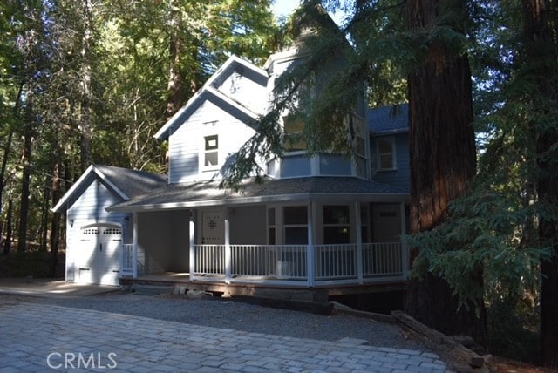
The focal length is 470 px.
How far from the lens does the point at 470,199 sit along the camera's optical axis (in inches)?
249

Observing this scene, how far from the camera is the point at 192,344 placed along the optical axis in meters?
7.50

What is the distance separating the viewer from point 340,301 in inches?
520

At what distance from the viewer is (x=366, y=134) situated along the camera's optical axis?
619 inches

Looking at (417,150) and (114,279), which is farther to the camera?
(114,279)

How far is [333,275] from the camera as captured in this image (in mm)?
12617

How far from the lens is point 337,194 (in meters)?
11.9

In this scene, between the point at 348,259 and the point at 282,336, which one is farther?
the point at 348,259

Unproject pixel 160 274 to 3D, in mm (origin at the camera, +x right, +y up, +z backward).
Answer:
(-4070, -3049, -16359)

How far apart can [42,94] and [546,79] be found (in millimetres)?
18965

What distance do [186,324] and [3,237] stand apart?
3746cm

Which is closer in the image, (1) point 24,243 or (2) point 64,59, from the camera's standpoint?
(2) point 64,59

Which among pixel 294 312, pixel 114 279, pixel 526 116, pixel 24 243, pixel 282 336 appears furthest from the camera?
pixel 24 243

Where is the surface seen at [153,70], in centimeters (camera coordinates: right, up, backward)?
(-664, 614, -2503)

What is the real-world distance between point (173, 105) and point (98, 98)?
12.9 feet

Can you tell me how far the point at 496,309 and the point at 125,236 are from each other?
1212 centimetres

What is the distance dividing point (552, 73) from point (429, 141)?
6.78ft

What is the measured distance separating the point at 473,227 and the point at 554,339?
4548 mm

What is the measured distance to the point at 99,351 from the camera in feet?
22.6

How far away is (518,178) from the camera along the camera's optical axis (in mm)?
6734

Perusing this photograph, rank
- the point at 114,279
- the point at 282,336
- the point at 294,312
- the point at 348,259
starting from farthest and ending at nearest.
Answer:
the point at 114,279 > the point at 348,259 > the point at 294,312 > the point at 282,336

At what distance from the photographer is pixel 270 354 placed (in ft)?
22.7

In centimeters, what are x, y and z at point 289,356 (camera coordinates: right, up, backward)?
(16, -243, -680)
